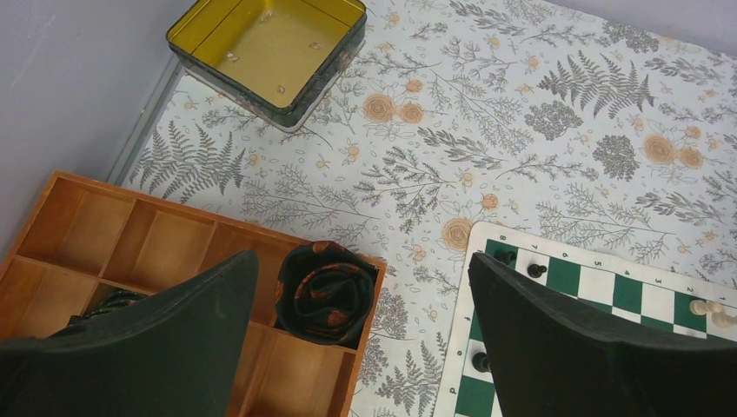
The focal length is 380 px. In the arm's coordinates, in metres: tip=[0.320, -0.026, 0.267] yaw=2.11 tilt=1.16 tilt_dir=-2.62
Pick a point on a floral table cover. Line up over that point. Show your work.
Floral table cover: at (515, 113)
Where the gripper would land: (354, 296)
Error right in the picture ≈ 0.201 m
Error up in the picture ≈ 0.232 m
Picture right, in the arm's axes = (cos(yaw), sin(yaw)) = (cos(2.11), sin(2.11)) = (-0.513, 0.858)
Picture up, in the arm's axes = (-sin(yaw), cos(yaw)) = (-0.858, -0.513)
Move = error right × picture right + error up × picture up = 0.201 × (-0.513, 0.858) + 0.232 × (-0.858, -0.513) = (-0.302, 0.053) m
New position = tip + move = (0.320, -0.026) + (-0.302, 0.053) = (0.018, 0.027) m
Length of the move = √((-0.302)² + 0.053²) = 0.307 m
Lined up before the move (within 0.02 m)? 0.307 ≥ 0.02, so no
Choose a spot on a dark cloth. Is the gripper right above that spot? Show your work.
Dark cloth: at (326, 281)
Where the gripper would land: (354, 296)
Error right in the picture ≈ -0.026 m
Error up in the picture ≈ 0.013 m
Picture right, in the arm's axes = (cos(yaw), sin(yaw)) = (cos(2.11), sin(2.11)) = (-0.513, 0.858)
Picture up, in the arm's axes = (-sin(yaw), cos(yaw)) = (-0.858, -0.513)
Move = error right × picture right + error up × picture up = -0.026 × (-0.513, 0.858) + 0.013 × (-0.858, -0.513) = (0.002, -0.029) m
New position = tip + move = (0.320, -0.026) + (0.002, -0.029) = (0.322, -0.055) m
Length of the move = √(0.002² + (-0.029)²) = 0.029 m
Lined up (within 0.02 m)? 0.029 ≥ 0.02, so no
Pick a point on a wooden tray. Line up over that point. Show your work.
Wooden tray: at (139, 236)
Where the gripper would land: (354, 296)
Error right in the picture ≈ -0.225 m
Error up in the picture ≈ 0.061 m
Picture right, in the arm's axes = (cos(yaw), sin(yaw)) = (cos(2.11), sin(2.11)) = (-0.513, 0.858)
Picture up, in the arm's axes = (-sin(yaw), cos(yaw)) = (-0.858, -0.513)
Move = error right × picture right + error up × picture up = -0.225 × (-0.513, 0.858) + 0.061 × (-0.858, -0.513) = (0.063, -0.224) m
New position = tip + move = (0.320, -0.026) + (0.063, -0.224) = (0.383, -0.250) m
Length of the move = √(0.063² + (-0.224)²) = 0.233 m
Lined up before the move (within 0.02 m)? 0.233 ≥ 0.02, so no
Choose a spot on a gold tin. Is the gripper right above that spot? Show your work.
Gold tin: at (269, 49)
Where the gripper would land: (354, 296)
Error right in the picture ≈ -0.113 m
Error up in the picture ≈ 0.309 m
Picture right, in the arm's axes = (cos(yaw), sin(yaw)) = (cos(2.11), sin(2.11)) = (-0.513, 0.858)
Picture up, in the arm's axes = (-sin(yaw), cos(yaw)) = (-0.858, -0.513)
Move = error right × picture right + error up × picture up = -0.113 × (-0.513, 0.858) + 0.309 × (-0.858, -0.513) = (-0.207, -0.255) m
New position = tip + move = (0.320, -0.026) + (-0.207, -0.255) = (0.113, -0.281) m
Length of the move = √((-0.207)² + (-0.255)²) = 0.328 m
Lined up (within 0.02 m)? 0.328 ≥ 0.02, so no
